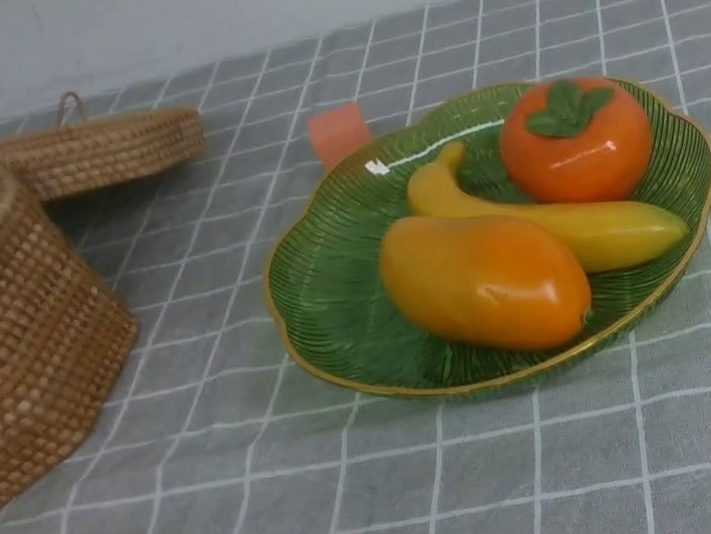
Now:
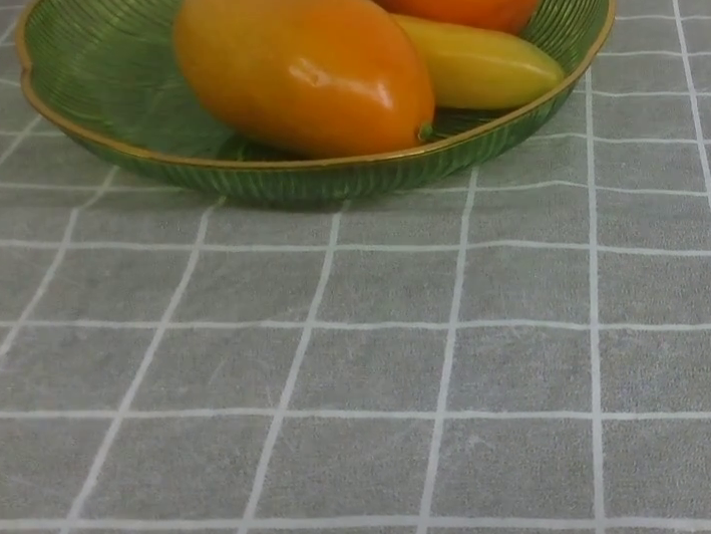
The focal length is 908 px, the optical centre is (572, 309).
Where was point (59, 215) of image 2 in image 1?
[334, 438]
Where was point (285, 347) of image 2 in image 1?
[525, 521]
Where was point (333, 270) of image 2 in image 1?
[543, 444]
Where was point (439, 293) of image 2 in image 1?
[629, 450]
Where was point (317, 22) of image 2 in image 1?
[488, 252]
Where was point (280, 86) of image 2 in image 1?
[472, 309]
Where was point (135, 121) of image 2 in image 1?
[363, 338]
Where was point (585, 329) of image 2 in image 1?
out of view
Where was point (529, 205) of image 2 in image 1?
[683, 351]
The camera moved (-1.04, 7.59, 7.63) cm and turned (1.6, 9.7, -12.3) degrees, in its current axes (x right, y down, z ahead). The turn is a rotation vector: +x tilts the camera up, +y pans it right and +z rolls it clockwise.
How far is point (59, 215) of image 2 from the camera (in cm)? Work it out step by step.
In image 1: (334, 438)
Lens distortion: small
Without the rotation = (334, 438) rotated by (-1.6, -9.7, 12.3) degrees = (133, 398)
Disparity in y = 398 - 215 = 183 px
Pixels from centre = 398 - 309 = 89 px
Depth = (focal length · move down - pixels from centre · move ahead) / disparity = (908 · 7.59 - 89 · 7.63) / 183 = (6891.72 - 679.07) / 183 = 6212.65 / 183 = 33.9 cm
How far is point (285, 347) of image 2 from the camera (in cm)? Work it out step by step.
In image 1: (525, 521)
Lens distortion: small
Without the rotation = (525, 521) rotated by (-1.6, -9.7, 12.3) degrees = (319, 522)
Disparity in y = 522 - 347 = 175 px
Pixels from centre = 522 - 309 = 213 px
Depth = (focal length · move down - pixels from centre · move ahead) / disparity = (908 · 7.59 - 213 · 7.63) / 175 = (6891.72 - 1625.19) / 175 = 5266.53 / 175 = 30.1 cm
